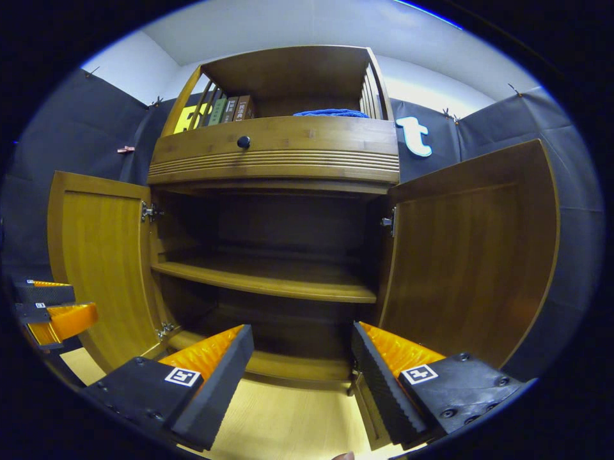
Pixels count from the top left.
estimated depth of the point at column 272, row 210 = 76.2 centimetres
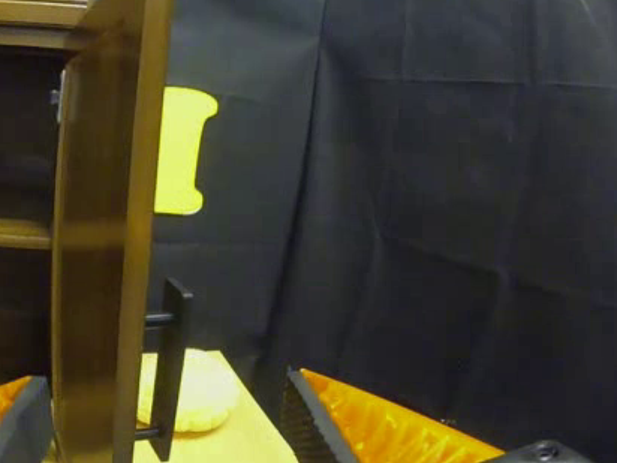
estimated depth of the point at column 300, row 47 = 117.0 centimetres
